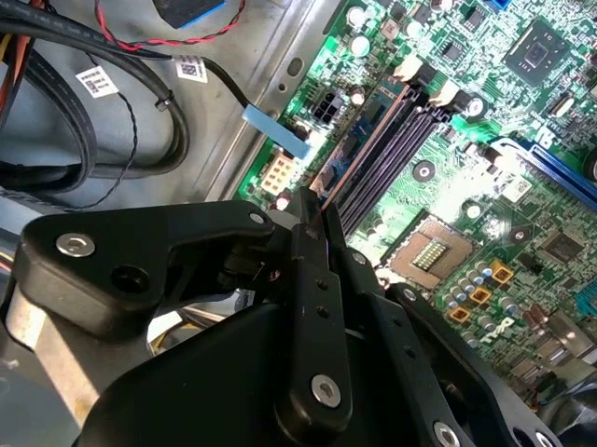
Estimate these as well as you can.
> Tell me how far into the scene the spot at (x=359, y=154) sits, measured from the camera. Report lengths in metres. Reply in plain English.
It's about 0.180 m away.
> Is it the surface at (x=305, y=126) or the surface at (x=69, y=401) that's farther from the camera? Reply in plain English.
The surface at (x=305, y=126) is more distant.
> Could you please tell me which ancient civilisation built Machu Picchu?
The Inca
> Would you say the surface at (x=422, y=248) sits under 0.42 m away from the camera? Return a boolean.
True
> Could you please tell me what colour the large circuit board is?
Green
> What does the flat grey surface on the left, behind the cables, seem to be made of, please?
Metal
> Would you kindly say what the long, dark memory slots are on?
The memory slots are on the circuit board.
